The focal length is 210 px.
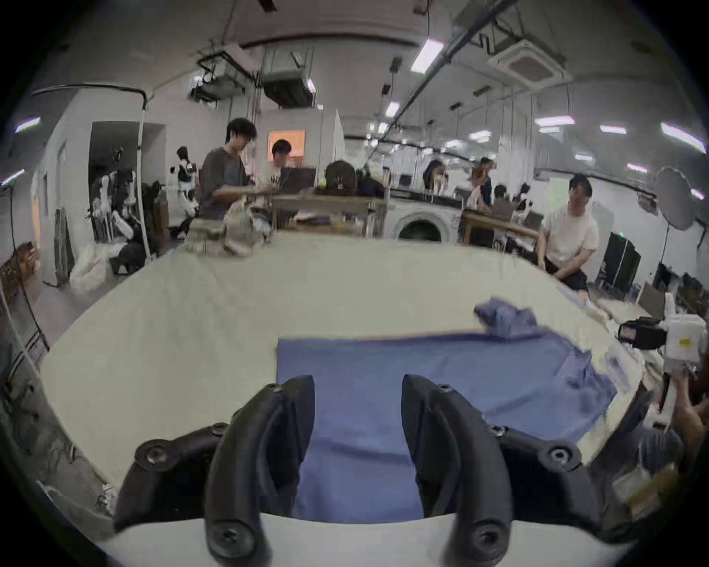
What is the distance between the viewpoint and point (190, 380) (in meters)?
0.234

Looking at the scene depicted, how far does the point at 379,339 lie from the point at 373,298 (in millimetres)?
154

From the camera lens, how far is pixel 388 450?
196 mm

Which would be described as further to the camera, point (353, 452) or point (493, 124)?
point (493, 124)

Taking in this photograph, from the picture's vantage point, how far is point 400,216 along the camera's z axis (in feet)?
4.640

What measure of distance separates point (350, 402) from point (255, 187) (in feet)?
5.176

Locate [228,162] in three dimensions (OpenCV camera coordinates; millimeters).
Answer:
(-970, -934, 1245)

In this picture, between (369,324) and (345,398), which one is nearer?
(345,398)

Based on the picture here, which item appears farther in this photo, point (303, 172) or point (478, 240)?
point (478, 240)

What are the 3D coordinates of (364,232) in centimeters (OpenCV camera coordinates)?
(7.8, -42.8, 171.1)

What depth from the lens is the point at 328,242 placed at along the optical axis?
36.33 inches

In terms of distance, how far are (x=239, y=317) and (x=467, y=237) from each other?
1679 mm

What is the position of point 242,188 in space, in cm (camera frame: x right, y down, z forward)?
(-84.2, -72.1, 132.8)

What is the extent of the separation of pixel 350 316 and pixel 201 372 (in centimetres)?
30.2

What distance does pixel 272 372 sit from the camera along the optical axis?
285 millimetres

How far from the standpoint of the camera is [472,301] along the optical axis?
0.537 meters

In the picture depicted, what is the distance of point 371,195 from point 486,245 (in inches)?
66.40

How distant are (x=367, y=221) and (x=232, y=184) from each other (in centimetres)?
113.7

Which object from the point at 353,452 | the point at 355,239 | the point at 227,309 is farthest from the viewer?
the point at 355,239

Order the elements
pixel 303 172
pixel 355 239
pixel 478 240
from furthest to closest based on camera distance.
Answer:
pixel 478 240 > pixel 303 172 > pixel 355 239

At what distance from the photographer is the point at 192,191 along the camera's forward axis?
8.393 ft

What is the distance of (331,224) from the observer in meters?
1.964

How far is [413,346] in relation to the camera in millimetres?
356
